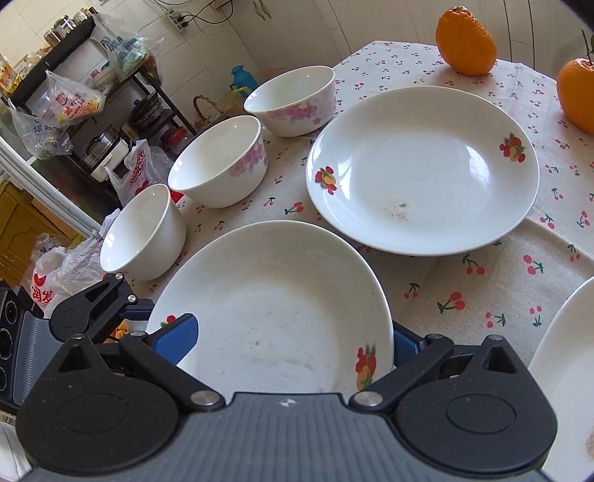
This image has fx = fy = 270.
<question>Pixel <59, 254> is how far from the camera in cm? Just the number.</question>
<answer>78.6</answer>
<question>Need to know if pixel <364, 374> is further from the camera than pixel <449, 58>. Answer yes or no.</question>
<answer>No</answer>
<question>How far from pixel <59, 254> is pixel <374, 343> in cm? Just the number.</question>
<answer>112.2</answer>
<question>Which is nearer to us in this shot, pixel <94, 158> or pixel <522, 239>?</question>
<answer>pixel <522, 239></answer>
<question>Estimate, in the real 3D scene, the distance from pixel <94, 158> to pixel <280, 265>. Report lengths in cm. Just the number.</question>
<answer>132.4</answer>
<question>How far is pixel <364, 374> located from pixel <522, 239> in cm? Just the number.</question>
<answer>14.0</answer>
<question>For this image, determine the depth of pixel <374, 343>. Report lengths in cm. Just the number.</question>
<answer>11.9</answer>
